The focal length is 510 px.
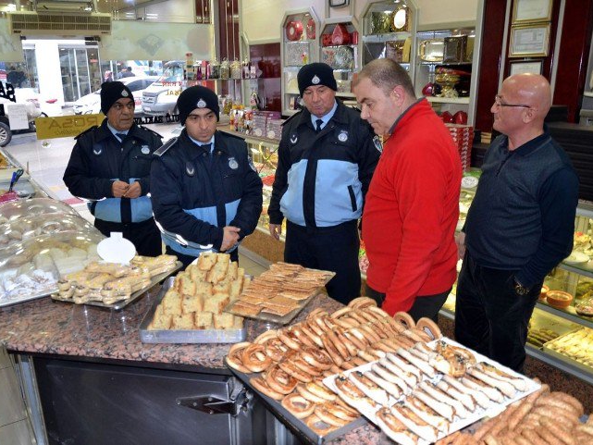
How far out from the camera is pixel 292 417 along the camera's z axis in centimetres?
147

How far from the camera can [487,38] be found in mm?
4205

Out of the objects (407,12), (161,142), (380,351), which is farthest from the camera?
(407,12)

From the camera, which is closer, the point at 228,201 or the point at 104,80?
the point at 228,201

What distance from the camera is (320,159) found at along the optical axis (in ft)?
10.7

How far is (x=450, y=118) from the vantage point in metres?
4.60

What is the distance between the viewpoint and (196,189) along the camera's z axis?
119 inches

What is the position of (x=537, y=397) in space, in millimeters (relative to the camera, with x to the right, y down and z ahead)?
(703, 511, 1479)

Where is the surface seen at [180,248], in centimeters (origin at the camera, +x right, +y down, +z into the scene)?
(-73, 16, 319)

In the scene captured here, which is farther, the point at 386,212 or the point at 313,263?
the point at 313,263

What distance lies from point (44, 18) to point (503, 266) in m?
5.78

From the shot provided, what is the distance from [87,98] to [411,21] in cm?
441

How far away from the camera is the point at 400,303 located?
2157 millimetres

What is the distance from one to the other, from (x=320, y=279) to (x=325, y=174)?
1120mm

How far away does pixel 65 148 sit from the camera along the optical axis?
34.6ft

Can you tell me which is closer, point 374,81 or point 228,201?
point 374,81

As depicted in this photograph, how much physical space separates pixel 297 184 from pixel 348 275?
715 mm

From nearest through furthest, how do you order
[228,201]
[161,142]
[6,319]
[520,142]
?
[6,319] → [520,142] → [228,201] → [161,142]

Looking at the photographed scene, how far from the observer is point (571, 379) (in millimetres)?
3112

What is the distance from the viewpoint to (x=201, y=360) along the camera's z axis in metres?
1.86

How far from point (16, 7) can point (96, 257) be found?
4.71 m

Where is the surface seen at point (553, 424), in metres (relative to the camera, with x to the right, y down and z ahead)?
(0.69, 0.54, 1.35)

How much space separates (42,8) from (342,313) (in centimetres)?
571
